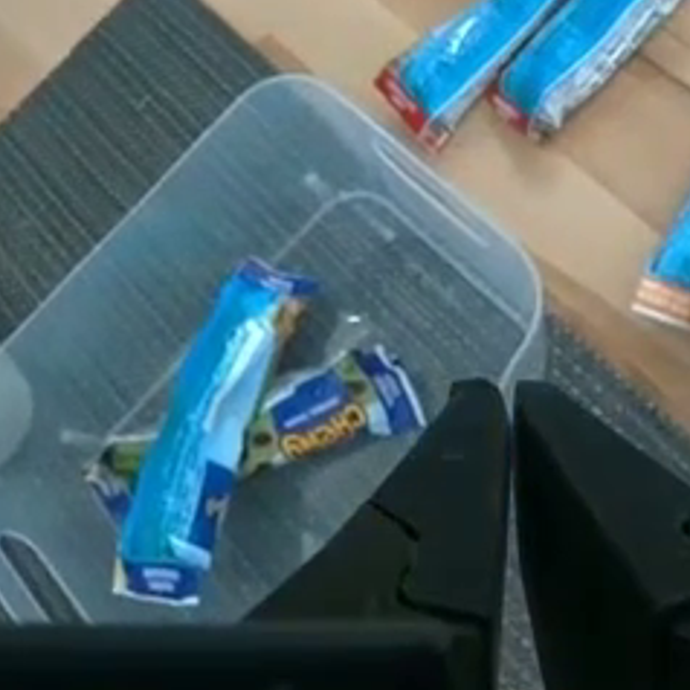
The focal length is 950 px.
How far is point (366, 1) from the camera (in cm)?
43.5
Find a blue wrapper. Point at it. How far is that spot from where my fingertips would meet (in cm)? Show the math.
Where the fingertips would meet: pixel (527, 432), depth ~ 10.9 cm
Blue wrapper: pixel (186, 479), depth ~ 33.0 cm
Forward = object depth - fingertip depth = 33.0 - 10.9 = 22.1 cm
Right of the fingertips ~ -9.7 cm
Down from the fingertips ~ 5.4 cm
Straight-line distance = sqrt(forward**2 + right**2 + down**2) = sqrt(22.1**2 + (-9.7)**2 + 5.4**2) = 24.7 cm
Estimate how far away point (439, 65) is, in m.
0.393
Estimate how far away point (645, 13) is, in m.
0.382
